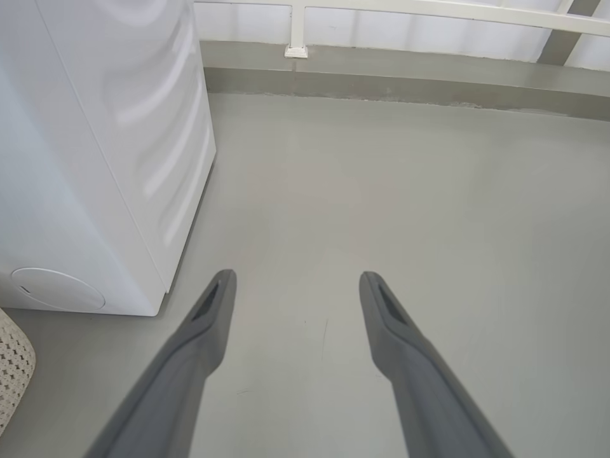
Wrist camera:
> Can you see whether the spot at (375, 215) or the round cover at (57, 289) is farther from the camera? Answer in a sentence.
Measured from the camera, the farther of the spot at (375, 215) and the round cover at (57, 289) is the spot at (375, 215).
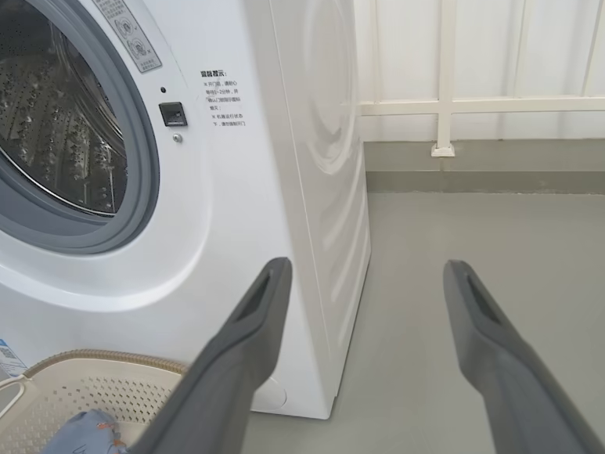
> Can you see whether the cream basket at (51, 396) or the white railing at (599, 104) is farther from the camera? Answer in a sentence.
Measured from the camera, the farther of the cream basket at (51, 396) and the white railing at (599, 104) is the white railing.
